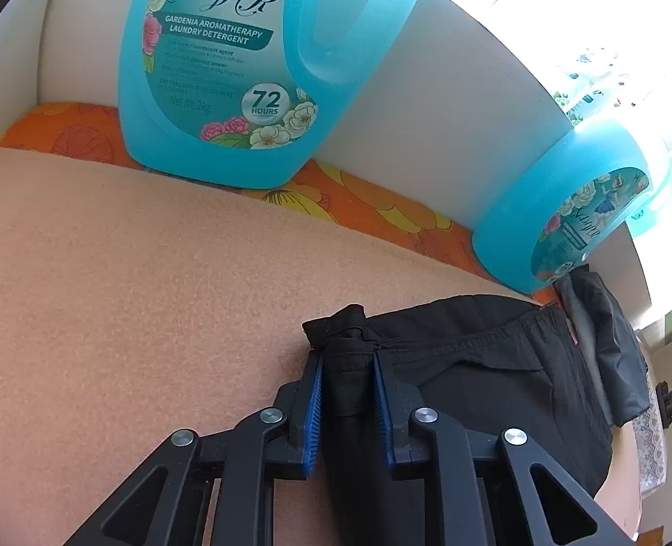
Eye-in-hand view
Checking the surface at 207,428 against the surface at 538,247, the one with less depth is the surface at 207,428.
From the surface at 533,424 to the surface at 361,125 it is 0.268 m.
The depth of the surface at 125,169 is 0.140 m.
